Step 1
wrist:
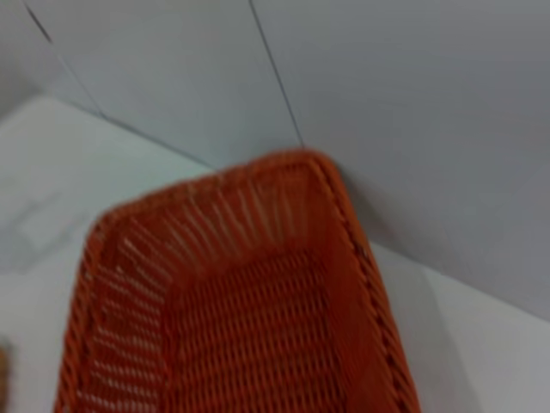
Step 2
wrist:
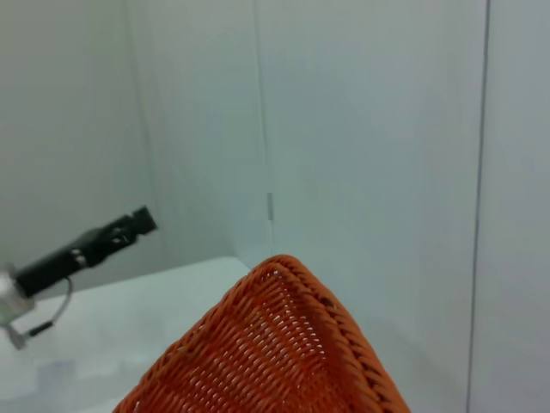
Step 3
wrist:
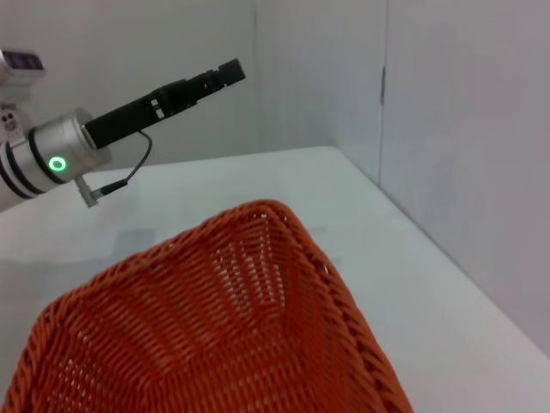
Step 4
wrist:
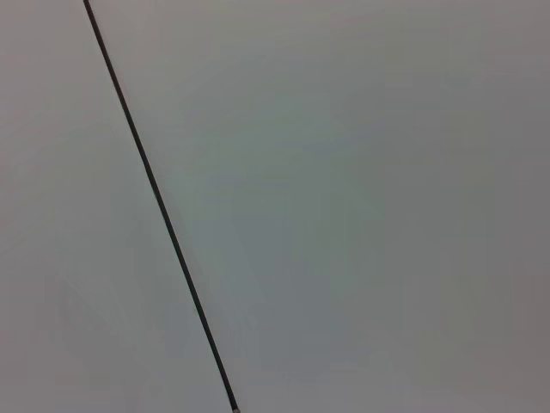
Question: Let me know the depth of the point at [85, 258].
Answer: 13.0 in

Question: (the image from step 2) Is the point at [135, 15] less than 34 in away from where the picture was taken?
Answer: No

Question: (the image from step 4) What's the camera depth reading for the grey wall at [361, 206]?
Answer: 13.1 in

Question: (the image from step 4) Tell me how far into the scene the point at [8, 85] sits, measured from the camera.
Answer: 13.5 in

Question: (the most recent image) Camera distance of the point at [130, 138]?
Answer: 13.5 in

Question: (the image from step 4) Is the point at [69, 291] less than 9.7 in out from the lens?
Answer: No

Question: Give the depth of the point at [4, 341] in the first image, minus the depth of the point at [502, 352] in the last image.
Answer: 7.0 in

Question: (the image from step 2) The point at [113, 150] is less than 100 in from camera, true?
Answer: Yes

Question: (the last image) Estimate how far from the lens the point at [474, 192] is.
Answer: 13.0 in

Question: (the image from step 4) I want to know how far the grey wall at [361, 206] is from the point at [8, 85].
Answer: 9.6 in

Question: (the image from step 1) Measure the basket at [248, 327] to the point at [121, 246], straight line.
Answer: 4.9 in

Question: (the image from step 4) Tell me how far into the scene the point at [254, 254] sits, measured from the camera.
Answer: 13.0 in

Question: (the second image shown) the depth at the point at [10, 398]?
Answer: 24.5 in

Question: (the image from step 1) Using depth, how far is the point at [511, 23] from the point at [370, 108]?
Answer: 4.3 in

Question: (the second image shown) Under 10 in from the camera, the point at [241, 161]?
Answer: No

